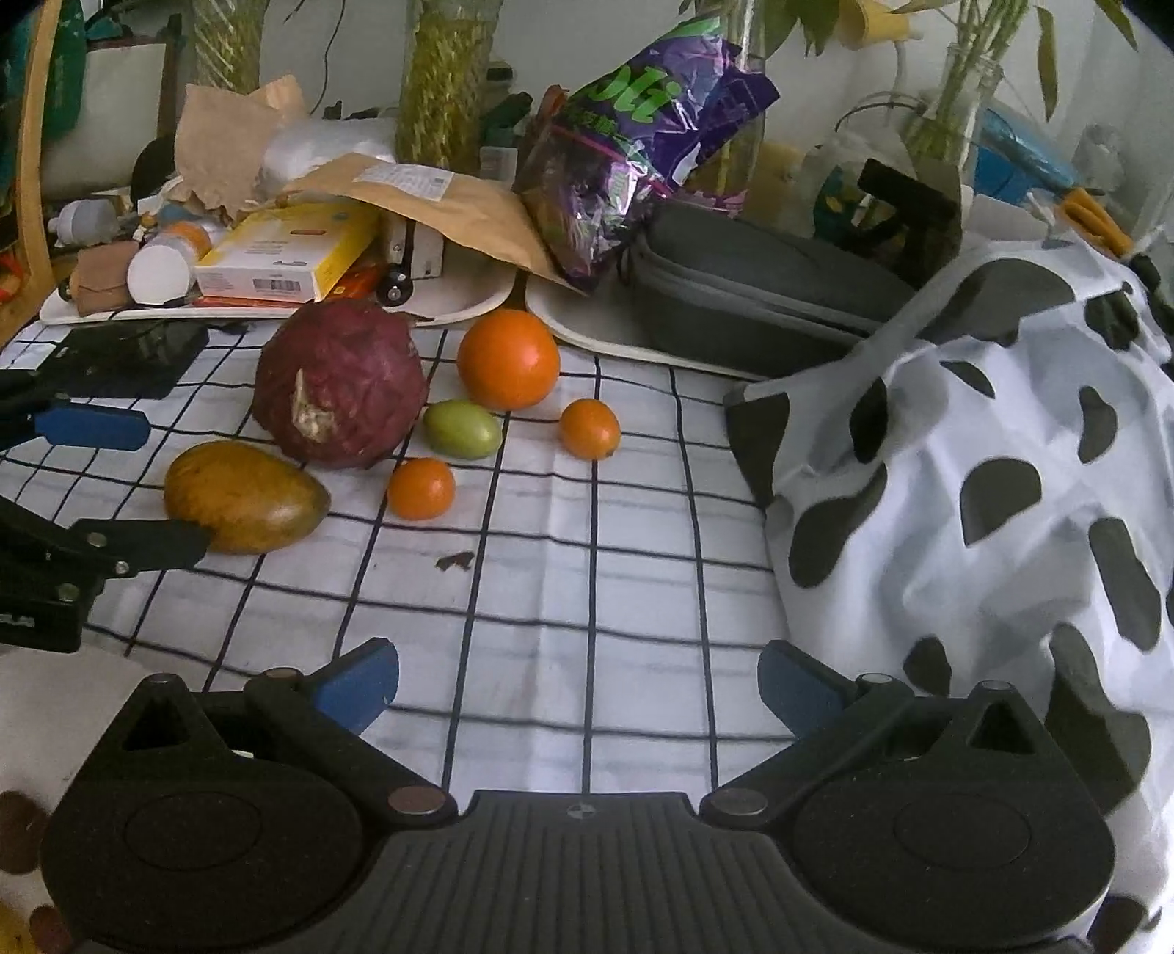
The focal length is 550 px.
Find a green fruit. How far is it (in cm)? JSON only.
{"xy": [458, 428], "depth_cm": 24.0}
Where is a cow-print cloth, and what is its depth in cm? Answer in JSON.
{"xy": [963, 488], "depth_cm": 19.4}
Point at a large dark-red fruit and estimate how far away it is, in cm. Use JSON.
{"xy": [340, 395], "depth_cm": 19.6}
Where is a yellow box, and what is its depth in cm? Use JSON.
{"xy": [291, 253], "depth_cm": 30.2}
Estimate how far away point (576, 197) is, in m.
0.312
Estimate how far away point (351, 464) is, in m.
0.221
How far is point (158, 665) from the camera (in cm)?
16.0
